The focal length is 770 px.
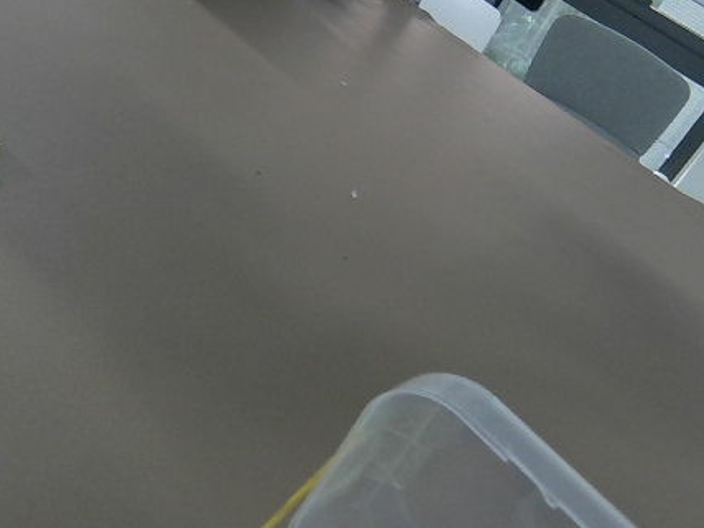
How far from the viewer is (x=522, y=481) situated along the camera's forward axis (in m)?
0.22

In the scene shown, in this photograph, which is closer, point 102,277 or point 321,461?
point 321,461

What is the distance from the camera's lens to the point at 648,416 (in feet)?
1.80

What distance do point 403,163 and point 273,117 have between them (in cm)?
13.2

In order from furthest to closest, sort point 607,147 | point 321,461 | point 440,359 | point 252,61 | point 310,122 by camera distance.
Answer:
point 607,147 > point 252,61 > point 310,122 > point 440,359 > point 321,461

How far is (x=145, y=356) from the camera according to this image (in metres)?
0.36

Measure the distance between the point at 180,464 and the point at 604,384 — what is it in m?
0.34

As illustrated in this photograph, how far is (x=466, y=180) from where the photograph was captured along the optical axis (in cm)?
75.1

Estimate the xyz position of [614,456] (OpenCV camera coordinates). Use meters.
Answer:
(0.162, 0.119, 0.486)

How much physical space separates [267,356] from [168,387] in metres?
0.07

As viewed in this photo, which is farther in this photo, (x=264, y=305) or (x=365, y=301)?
(x=365, y=301)

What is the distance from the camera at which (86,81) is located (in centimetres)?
54.0

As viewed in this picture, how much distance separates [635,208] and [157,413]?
0.77 m

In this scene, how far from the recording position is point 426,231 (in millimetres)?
614

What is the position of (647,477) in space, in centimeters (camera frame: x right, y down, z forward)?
(18.2, 13.2, 48.5)

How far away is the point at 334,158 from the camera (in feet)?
2.11

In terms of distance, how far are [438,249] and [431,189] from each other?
0.10 metres

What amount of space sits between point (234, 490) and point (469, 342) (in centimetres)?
22.9

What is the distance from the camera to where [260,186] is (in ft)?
1.78

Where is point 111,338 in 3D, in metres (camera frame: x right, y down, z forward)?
(-0.113, 0.035, 0.356)

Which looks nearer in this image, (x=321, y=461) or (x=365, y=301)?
(x=321, y=461)

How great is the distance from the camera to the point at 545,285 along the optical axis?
2.104 ft

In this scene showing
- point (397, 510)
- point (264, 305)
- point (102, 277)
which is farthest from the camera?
point (264, 305)
